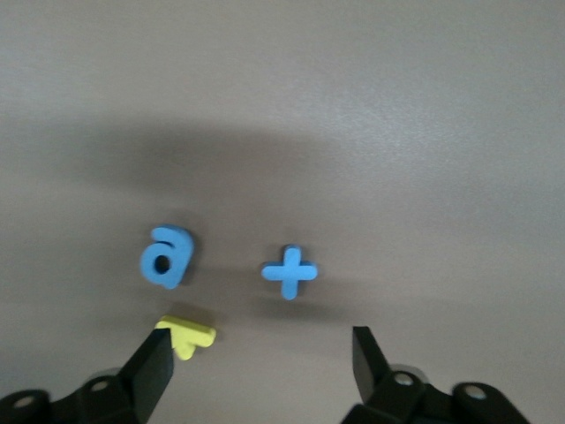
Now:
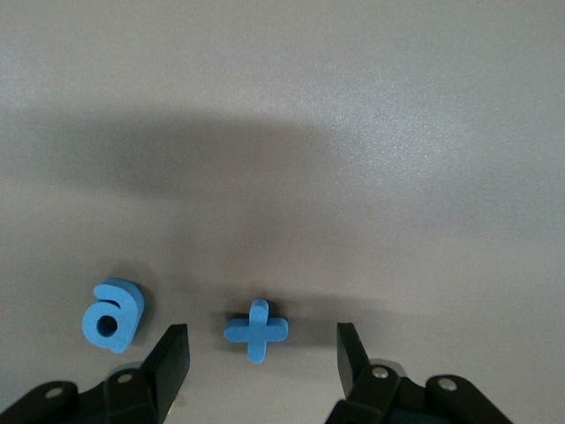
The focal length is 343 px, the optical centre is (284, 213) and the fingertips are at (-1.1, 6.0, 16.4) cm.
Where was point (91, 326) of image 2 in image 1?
[148, 264]
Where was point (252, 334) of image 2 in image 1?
[286, 273]
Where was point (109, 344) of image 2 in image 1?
[163, 280]
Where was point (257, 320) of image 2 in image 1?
[291, 261]
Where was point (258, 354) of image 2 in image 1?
[290, 292]
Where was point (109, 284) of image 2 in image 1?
[166, 228]
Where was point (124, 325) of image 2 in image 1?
[176, 264]
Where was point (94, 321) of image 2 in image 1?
[151, 259]
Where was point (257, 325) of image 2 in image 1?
[291, 265]
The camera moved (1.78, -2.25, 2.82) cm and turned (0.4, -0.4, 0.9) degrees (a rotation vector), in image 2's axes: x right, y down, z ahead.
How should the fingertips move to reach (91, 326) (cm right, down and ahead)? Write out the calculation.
In image 1: (148, 264)
Lens distortion: small
Without the rotation = (148, 264) rotated by (-0.4, 0.4, -0.9) degrees = (151, 268)
Disparity in x = 151 - 91 = 60 px
Pixels from centre = 151 - 284 = -133 px
Depth = (focal length * move right - pixels from centre * move ahead) / disparity = (343 * 1.78 - (-133) * 2.82) / 60 = (610.54 - (-375.06)) / 60 = 985.6 / 60 = 16.4 cm
Right of the camera: about -9.4 cm
Down from the camera: about 5.5 cm
From the fingertips = (right, down, depth) - fingertips = (-9.4, 5.5, 16.4) - (-1.1, 6.0, 16.4) = (-8.3, -0.5, 0.0) cm
Would closing now pinch that exact spot? no
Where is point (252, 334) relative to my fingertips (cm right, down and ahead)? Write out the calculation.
In image 1: (286, 273)
Lens distortion: small
Without the rotation = (286, 273) rotated by (-0.4, 0.4, -0.9) degrees = (289, 275)
Disparity in y = 275 - 334 = -59 px
Pixels from centre = 275 - 213 = 62 px
Depth = (focal length * move down - pixels from centre * move ahead) / disparity = (343 * (-2.25) - 62 * 2.82) / (-59) = (-771.75 - 174.84) / (-59) = -946.59 / (-59) = 16.0 cm
Right of the camera = (x - centre x) * depth / focal length = (252 - 284) * 16.0 / 343 = -1.5 cm
Down from the camera = (y - centre y) * depth / focal length = (334 - 213) * 16.0 / 343 = 5.6 cm
From the fingertips = (right, down, depth) - fingertips = (-1.5, 5.6, 16.0) - (-1.1, 6.0, 16.4) = (-0.4, -0.4, -0.4) cm
Would closing now pinch that exact spot? yes
